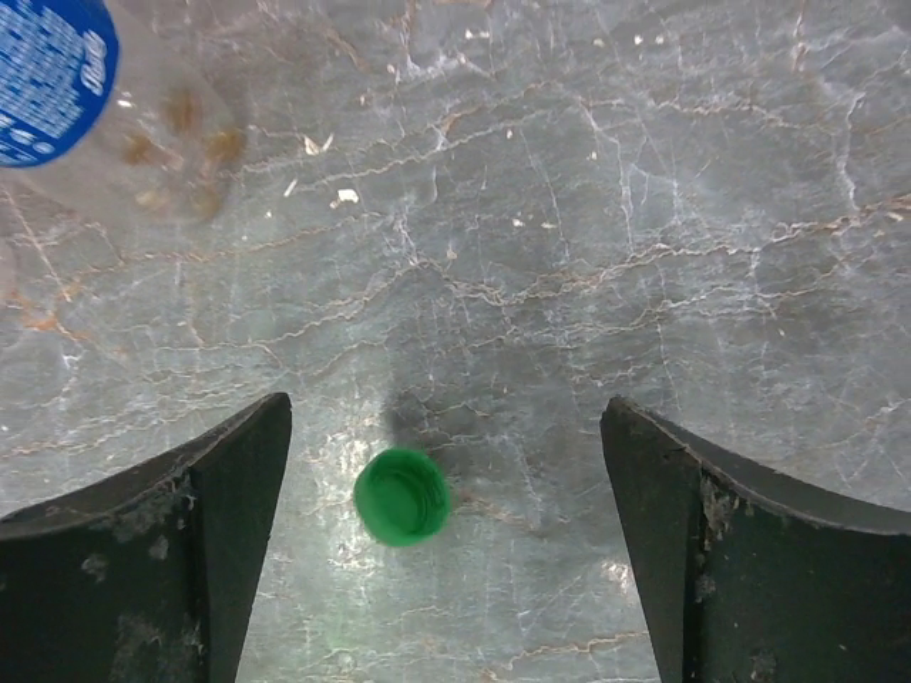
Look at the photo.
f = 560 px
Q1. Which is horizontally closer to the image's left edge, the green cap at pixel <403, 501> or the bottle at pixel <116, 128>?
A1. the bottle

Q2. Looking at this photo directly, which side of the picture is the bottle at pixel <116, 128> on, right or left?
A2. left

